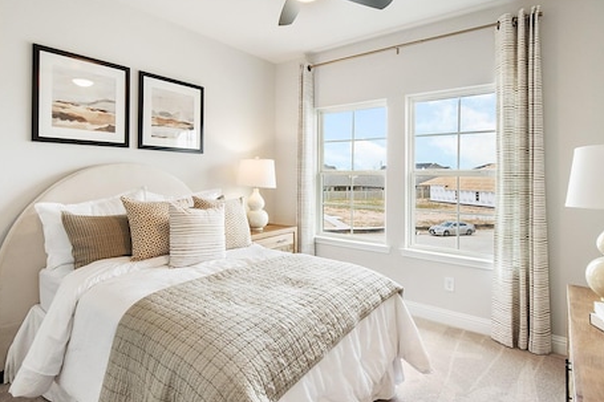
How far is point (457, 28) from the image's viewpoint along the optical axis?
9.65 ft

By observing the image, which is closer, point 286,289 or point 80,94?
point 286,289

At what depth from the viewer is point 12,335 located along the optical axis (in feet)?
7.08

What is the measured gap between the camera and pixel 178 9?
2746mm

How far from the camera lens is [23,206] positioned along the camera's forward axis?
87.4 inches

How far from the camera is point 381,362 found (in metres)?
1.93

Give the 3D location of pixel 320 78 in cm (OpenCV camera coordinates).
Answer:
(20, -139, 381)

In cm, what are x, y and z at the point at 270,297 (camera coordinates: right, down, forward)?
(-15, 45, 164)

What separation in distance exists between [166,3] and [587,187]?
2.98m

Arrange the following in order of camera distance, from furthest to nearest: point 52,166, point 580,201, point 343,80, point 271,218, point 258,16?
1. point 271,218
2. point 343,80
3. point 258,16
4. point 52,166
5. point 580,201

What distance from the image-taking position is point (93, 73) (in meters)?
2.51

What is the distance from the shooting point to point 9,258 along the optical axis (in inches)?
82.8

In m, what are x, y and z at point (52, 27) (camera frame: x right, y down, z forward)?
(-1.76, -1.23, 2.28)

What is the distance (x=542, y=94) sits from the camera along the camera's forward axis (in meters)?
2.59

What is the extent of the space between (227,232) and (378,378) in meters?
1.40

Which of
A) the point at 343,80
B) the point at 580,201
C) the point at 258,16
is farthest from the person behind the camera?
the point at 343,80

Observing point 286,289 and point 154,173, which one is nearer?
point 286,289

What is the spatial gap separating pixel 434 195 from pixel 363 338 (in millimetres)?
1911

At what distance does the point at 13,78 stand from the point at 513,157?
356 cm

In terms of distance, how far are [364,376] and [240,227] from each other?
140 cm

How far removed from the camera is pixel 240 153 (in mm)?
3828

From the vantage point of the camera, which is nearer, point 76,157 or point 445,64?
point 76,157

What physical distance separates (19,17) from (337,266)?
8.65 feet
